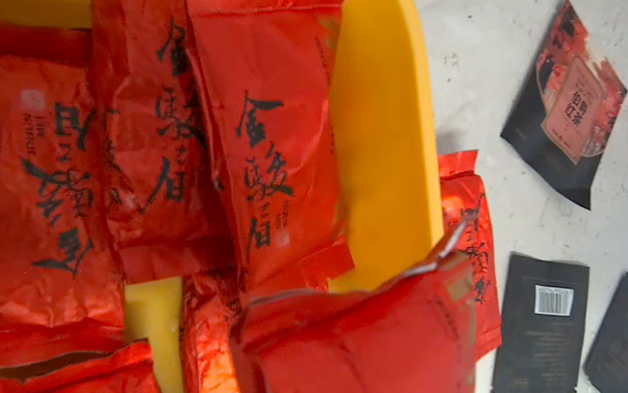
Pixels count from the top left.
the depth at the tea bags at (16,169) in centimetres? Answer in a sentence.
=> The camera is 13.9 centimetres from the tea bags at (16,169).
How far does the camera sit from the held tea bag at (363,367) in centimetres? Answer in a sentence.
=> It's about 7.3 centimetres away.
From where this photo was taken, how far away is the surface at (530,116) in centimetres? Answer in a sentence.
=> I'd say 26.2 centimetres.
What's nearer the camera in this picture, the surface at (268,172) or the surface at (591,211)? Answer in a sentence.
=> It looks like the surface at (268,172) is nearer.
Depth of the surface at (7,31) from the viewer in centimetres? Answer in a sentence.
=> I'd say 14.4 centimetres.
